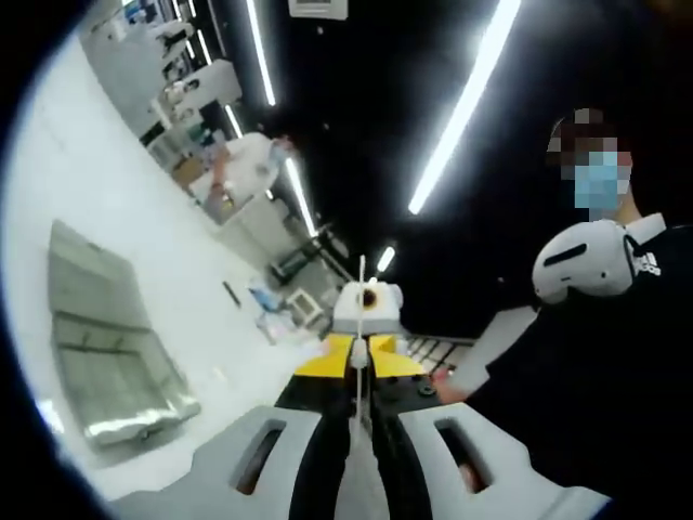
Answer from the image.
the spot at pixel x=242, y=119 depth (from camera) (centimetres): 380.8
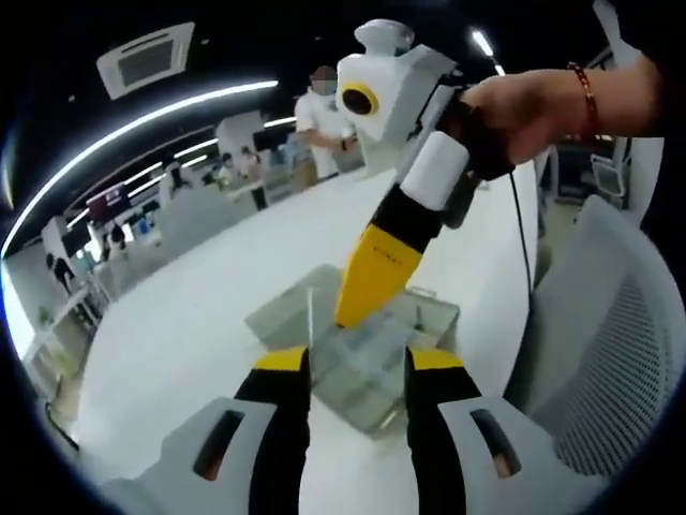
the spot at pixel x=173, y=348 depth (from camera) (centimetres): 32.2
